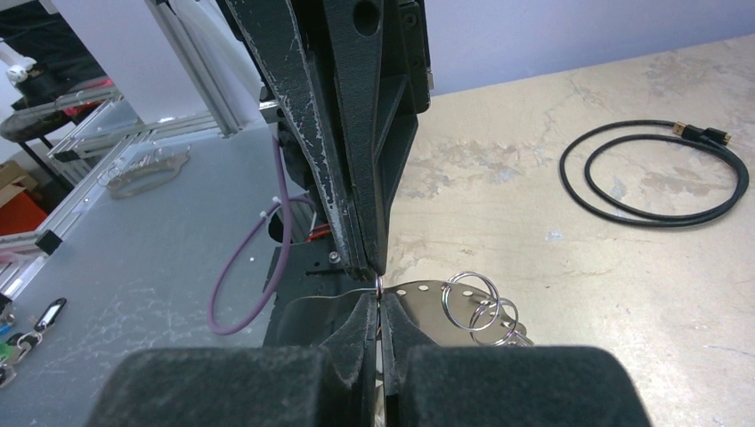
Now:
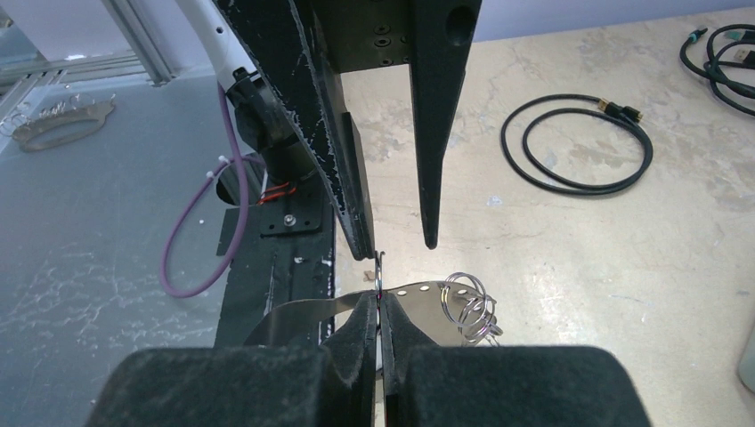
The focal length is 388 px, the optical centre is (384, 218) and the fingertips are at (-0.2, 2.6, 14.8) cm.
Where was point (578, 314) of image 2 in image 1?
[664, 367]
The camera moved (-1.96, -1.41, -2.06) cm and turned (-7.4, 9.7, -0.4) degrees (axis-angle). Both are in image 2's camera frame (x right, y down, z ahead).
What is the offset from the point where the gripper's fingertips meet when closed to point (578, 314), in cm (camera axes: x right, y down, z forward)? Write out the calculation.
In image 1: (664, 367)
Lens distortion: small, but the parallax is too slight for a reliable depth
Depth by eye ≈ 34.4 cm
Right of the camera = (x - centre x) · depth / focal length = (578 - 384) · 34.4 / 388 = 17.2 cm
Down from the camera = (y - centre y) · depth / focal length = (314 - 218) · 34.4 / 388 = 8.5 cm
Offset = (right, down, depth) - fingertips = (17.2, 8.5, 34.4) - (-0.2, 2.6, 14.8) = (17.4, 5.9, 19.6) cm
Between the fingers? no
